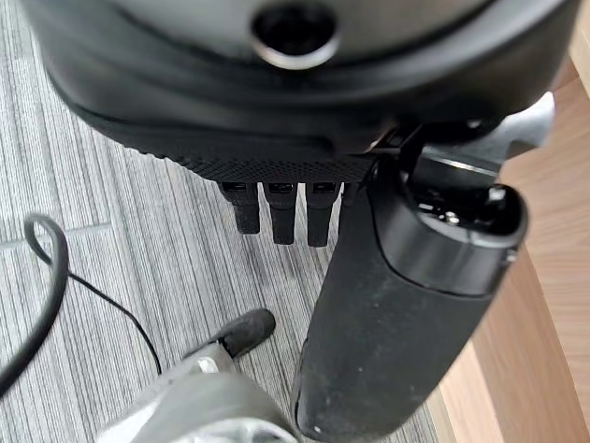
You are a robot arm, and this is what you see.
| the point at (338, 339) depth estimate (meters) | 0.077 |
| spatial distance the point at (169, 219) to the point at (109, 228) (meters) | 0.101 |
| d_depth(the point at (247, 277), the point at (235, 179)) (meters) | 0.462 |
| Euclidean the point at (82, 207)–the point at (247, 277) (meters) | 0.321 |
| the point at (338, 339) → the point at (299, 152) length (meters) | 0.051 |
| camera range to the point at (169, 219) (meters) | 0.558 |
